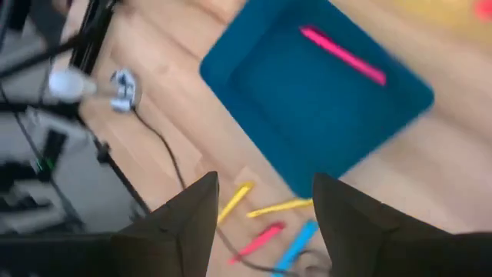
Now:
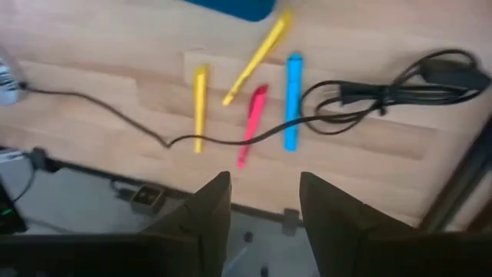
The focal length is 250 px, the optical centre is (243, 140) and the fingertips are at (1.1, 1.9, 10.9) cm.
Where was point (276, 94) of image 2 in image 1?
[288, 235]
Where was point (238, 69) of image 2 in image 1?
[272, 202]
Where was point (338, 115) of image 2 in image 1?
out of view
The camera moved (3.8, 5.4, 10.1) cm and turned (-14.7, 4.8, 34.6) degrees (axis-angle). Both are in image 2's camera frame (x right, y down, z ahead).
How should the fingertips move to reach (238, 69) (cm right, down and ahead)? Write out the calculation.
Match in image 1: (272, 202)
Lens distortion: small
With the camera's turn undone = (272, 202) rotated by (14.7, -4.8, -34.6) degrees = (262, 120)
Shift in y = 120 - 69 = 51 px
Pixels from centre = 120 - 140 = -20 px
Depth = (focal length * move down - pixels from centre * move ahead) / shift = (250 * 5.4 - (-20) * 10.1) / 51 = (1350 - (-202)) / 51 = 1552 / 51 = 30.4 cm
Right of the camera = (x - centre x) * depth / focal length = (238 - 243) * 30.4 / 250 = -0.6 cm
Down from the camera = (y - centre y) * depth / focal length = (69 - 140) * 30.4 / 250 = -8.6 cm
From the fingertips = (right, down, depth) - fingertips = (-0.6, -8.6, 30.4) - (1.1, 1.9, 10.9) = (-1.7, -10.5, 19.5) cm
Between the fingers? no
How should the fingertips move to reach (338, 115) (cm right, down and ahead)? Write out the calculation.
Match in image 1: out of view, so can't triangulate
Depth ≈ 29.6 cm
Right of the camera = (x - centre x) * depth / focal length = (338 - 243) * 29.6 / 250 = 11.2 cm
Down from the camera = (y - centre y) * depth / focal length = (115 - 140) * 29.6 / 250 = -3.0 cm
From the fingertips = (right, down, depth) - fingertips = (11.2, -3.0, 29.6) - (1.1, 1.9, 10.9) = (10.1, -4.9, 18.7) cm
Between the fingers? no
